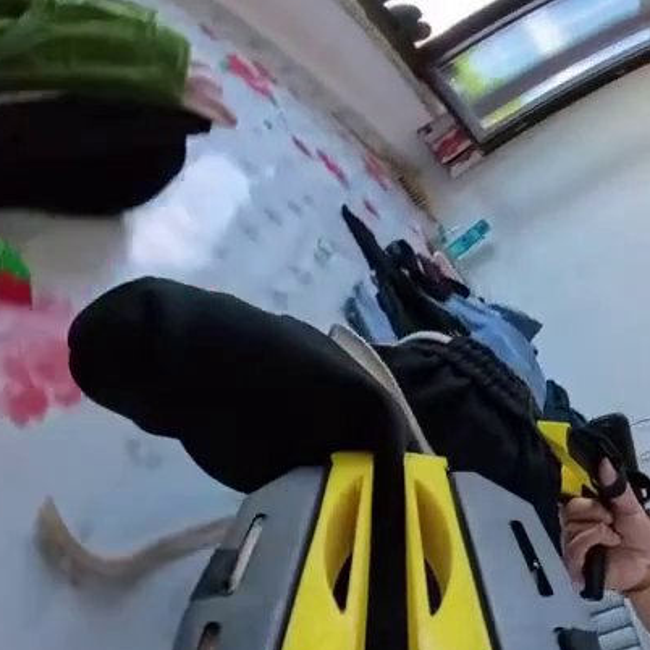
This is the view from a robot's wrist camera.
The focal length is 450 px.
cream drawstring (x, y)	[107, 563]
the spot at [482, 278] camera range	2.10 m
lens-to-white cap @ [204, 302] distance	not visible
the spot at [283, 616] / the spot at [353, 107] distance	2.05 m
